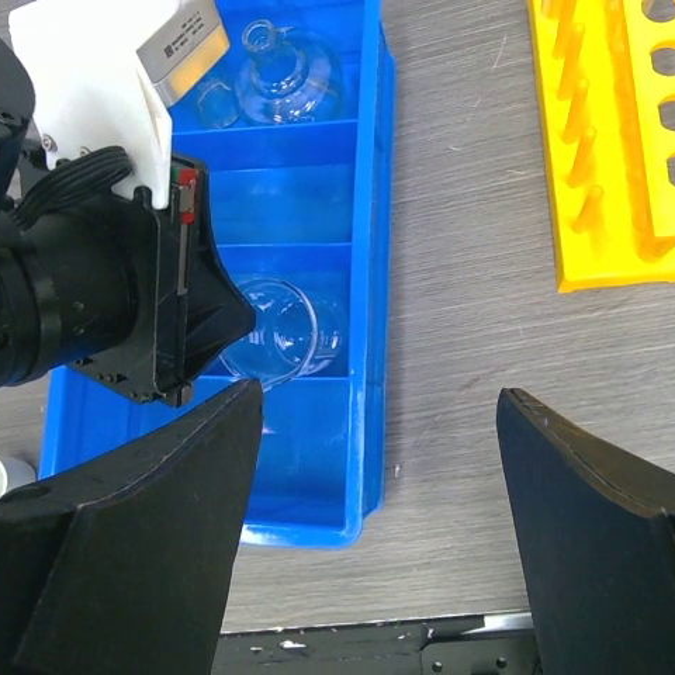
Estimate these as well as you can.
To get my fingers lined up with the blue divided bin at 303,190, which way and how far do I move sideways?
a. 6 cm right
b. 6 cm left
b
To get my fingers lined up with the translucent bottle at 290,80, which way and how far do I move sideways?
a. 6 cm right
b. 6 cm left
b
Measured only along the gripper's pointing direction, how far away from the fingertips is the translucent bottle at 290,80?
a. 45 cm
b. 73 cm
c. 27 cm
c
